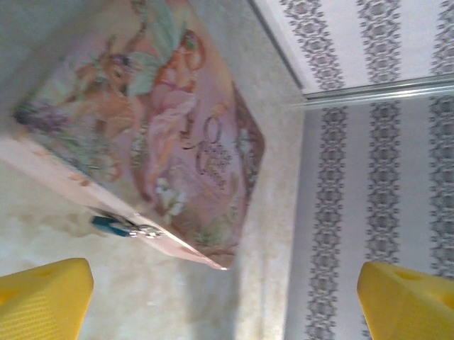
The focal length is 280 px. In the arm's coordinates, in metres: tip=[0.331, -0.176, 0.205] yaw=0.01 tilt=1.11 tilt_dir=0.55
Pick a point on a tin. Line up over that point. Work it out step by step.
Tin: pixel (142, 127)
Going straight down, the gripper lands at: (52, 238)
Offset right in the picture ≈ 0.060 m
Offset up in the picture ≈ 0.068 m
Picture right, in the arm's axes = (cos(yaw), sin(yaw)) = (cos(0.01), sin(0.01)) = (1.000, 0.010)
Picture up, in the arm's axes = (-sin(yaw), cos(yaw)) = (-0.010, 1.000)
Move = offset right * picture right + offset up * picture up = 0.060 * (1.000, 0.010) + 0.068 * (-0.010, 1.000) = (0.059, 0.069) m
Goal = tip + move = (0.331, -0.176) + (0.059, 0.069) = (0.390, -0.107) m
Length of the move = sqrt(0.059^2 + 0.069^2) = 0.091 m
Lined up to begin with (within 0.02 m)? 0.091 >= 0.02, so no
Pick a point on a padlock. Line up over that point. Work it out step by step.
Padlock: pixel (117, 227)
Going straight down, the gripper lands at: (52, 238)
Offset right in the picture ≈ 0.074 m
Offset up in the picture ≈ -0.008 m, ignoring height (the point only appears above the landing spot because of the viewpoint)
Picture right, in the arm's axes = (cos(yaw), sin(yaw)) = (cos(0.01), sin(0.01)) = (1.000, 0.010)
Picture up, in the arm's axes = (-sin(yaw), cos(yaw)) = (-0.010, 1.000)
Move = offset right * picture right + offset up * picture up = 0.074 * (1.000, 0.010) + (-0.008) * (-0.010, 1.000) = (0.074, -0.007) m
Goal = tip + move = (0.331, -0.176) + (0.074, -0.007) = (0.405, -0.183) m
Length of the move = sqrt(0.074^2 + (-0.007)^2) = 0.074 m
Lined up to begin with (within 0.02 m)? 0.074 >= 0.02, so no
